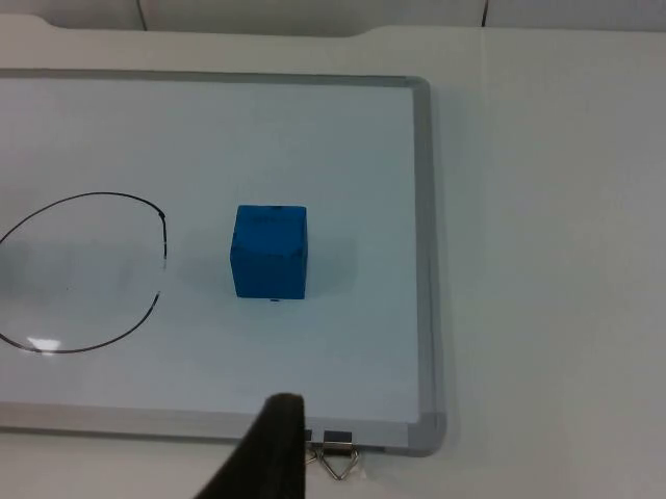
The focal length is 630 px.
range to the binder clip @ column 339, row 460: 394 millimeters
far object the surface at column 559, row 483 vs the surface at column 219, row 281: the surface at column 219, row 281
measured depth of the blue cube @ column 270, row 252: 426 millimeters
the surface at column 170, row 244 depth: 505 millimeters
